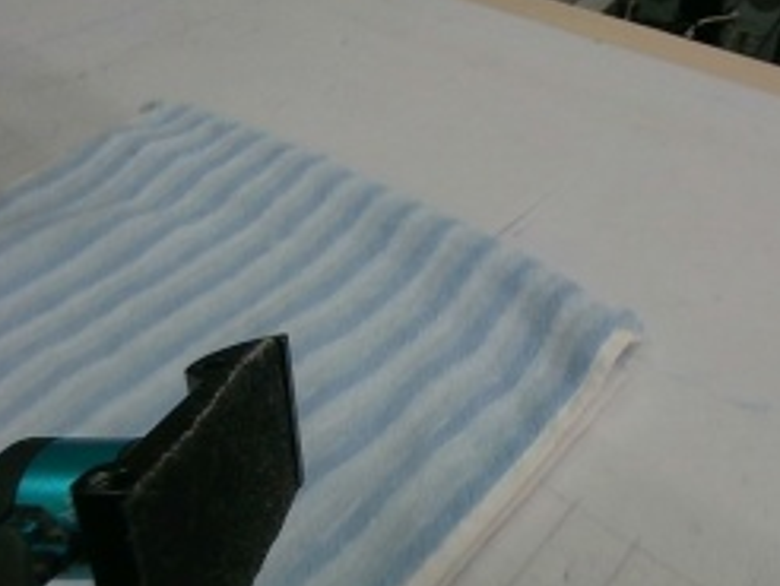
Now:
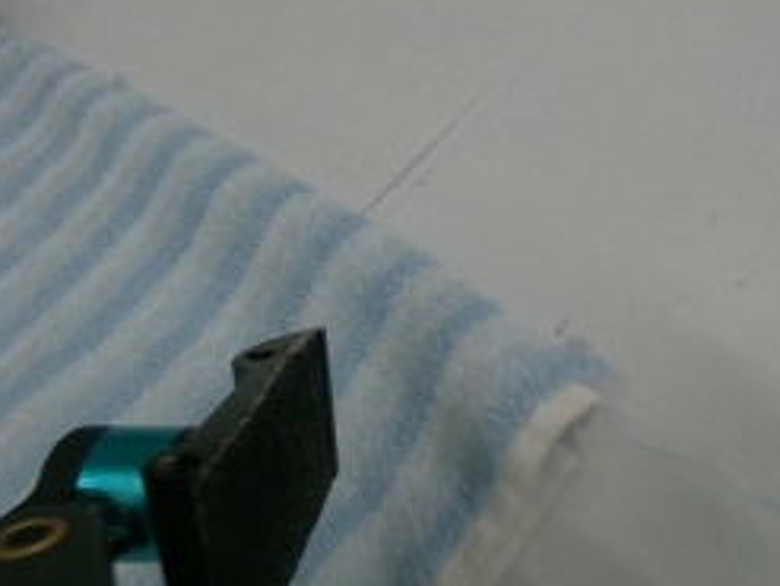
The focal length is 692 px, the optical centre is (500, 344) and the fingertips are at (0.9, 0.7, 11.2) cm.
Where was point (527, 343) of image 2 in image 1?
[600, 305]
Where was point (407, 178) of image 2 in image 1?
[509, 231]
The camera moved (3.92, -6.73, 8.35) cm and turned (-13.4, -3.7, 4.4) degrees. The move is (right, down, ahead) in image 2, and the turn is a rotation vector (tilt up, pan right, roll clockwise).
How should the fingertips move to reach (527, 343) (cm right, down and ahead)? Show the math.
In image 1: (600, 305)
Lens distortion: small
Corrected for the turn = (600, 305) rotated by (13.4, 3.7, -4.4) degrees = (642, 126)
Shift in y = 126 − 343 = -217 px
Pixels from centre = 126 − 344 = -218 px
Depth = (focal length × move down − pixels from centre × move ahead) ÷ shift = (692 × (-6.73) − (-218) × 8.35) ÷ (-217) = (-4657.16 − (-1820.3)) ÷ (-217) = -2836.86 ÷ (-217) = 13.1 cm
Right of the camera = (x − centre x) × depth ÷ focal length = (527 − 500) × 13.1 ÷ 692 = 0.5 cm
Down from the camera = (y − centre y) × depth ÷ focal length = (343 − 344) × 13.1 ÷ 692 = 0.0 cm
From the fingertips = (right, down, depth) − fingertips = (0.5, 0.0, 13.1) − (0.9, 0.7, 11.2) = (-0.4, -0.7, 1.9) cm
Between the fingers? no
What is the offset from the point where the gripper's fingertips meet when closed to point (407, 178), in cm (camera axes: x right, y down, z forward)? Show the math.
In image 1: (509, 231)
Lens distortion: small
Corrected for the turn = (509, 231) rotated by (13.4, 3.7, -4.4) degrees = (540, 52)
Shift in x = 540 − 407 = 133 px
Pixels from centre = 540 − 500 = 40 px
Depth = (focal length × move right − pixels from centre × move ahead) ÷ shift = (692 × 3.92 − 40 × 8.35) ÷ 133 = (2712.64 − 334) ÷ 133 = 2378.64 ÷ 133 = 17.9 cm
Right of the camera = (x − centre x) × depth ÷ focal length = (407 − 500) × 17.9 ÷ 692 = -2.4 cm
Down from the camera = (y − centre y) × depth ÷ focal length = (178 − 344) × 17.9 ÷ 692 = -4.3 cm
From the fingertips = (right, down, depth) − fingertips = (-2.4, -4.3, 17.9) − (0.9, 0.7, 11.2) = (-3.3, -5.0, 6.7) cm
Between the fingers? no
